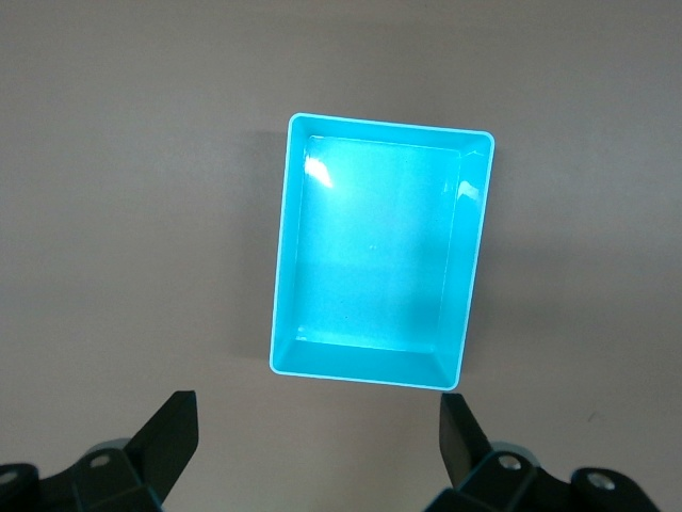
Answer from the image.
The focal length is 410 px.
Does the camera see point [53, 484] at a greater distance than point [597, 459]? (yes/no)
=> No
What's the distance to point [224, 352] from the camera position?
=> 628 millimetres
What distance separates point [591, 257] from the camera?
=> 601 millimetres
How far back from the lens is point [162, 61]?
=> 565 millimetres
